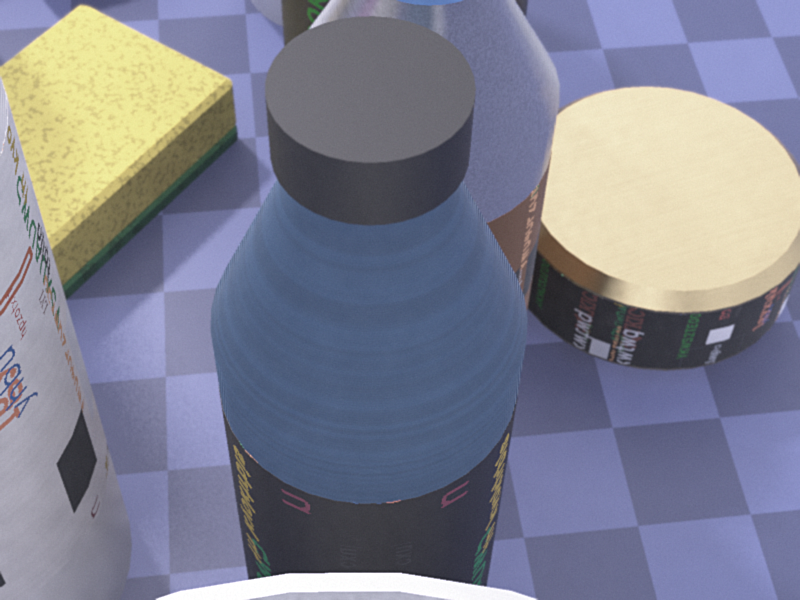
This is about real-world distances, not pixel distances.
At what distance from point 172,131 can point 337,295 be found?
0.207m

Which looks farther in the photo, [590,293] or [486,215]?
[590,293]

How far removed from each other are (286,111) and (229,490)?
7.21 inches

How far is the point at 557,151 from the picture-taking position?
14.96 inches

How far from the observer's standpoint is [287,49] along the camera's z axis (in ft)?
0.638

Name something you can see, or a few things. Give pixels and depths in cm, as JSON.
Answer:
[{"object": "sponge", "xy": [111, 133], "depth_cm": 39.3}]

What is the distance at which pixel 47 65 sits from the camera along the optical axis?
410mm

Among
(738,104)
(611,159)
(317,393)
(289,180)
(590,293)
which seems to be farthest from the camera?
(738,104)

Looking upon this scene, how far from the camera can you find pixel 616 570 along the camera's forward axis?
339 millimetres

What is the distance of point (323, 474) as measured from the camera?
224mm

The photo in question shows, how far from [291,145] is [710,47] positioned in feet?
1.012

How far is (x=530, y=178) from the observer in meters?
0.287

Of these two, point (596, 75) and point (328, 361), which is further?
point (596, 75)

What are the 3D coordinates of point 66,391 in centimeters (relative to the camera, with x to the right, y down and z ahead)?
(-6.7, 1.8, 26.7)

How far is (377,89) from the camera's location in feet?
0.622

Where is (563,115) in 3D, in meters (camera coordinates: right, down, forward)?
(0.048, -0.054, 0.389)

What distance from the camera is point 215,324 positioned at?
22.8cm

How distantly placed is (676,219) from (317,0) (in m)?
0.115
